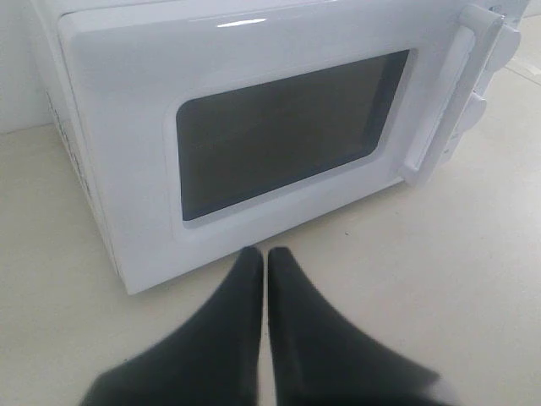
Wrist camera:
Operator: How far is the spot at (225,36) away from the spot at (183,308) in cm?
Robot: That's roughly 25.1 cm.
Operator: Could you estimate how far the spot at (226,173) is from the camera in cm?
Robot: 34.7 cm.
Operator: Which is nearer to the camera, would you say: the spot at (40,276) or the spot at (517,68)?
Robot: the spot at (40,276)
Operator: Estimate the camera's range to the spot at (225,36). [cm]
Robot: The spot at (225,36) sits about 25.0 cm away.
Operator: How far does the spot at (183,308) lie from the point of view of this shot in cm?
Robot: The camera is 38.8 cm from the spot at (183,308).
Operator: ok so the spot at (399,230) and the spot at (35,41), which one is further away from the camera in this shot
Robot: The spot at (399,230), I'd say.
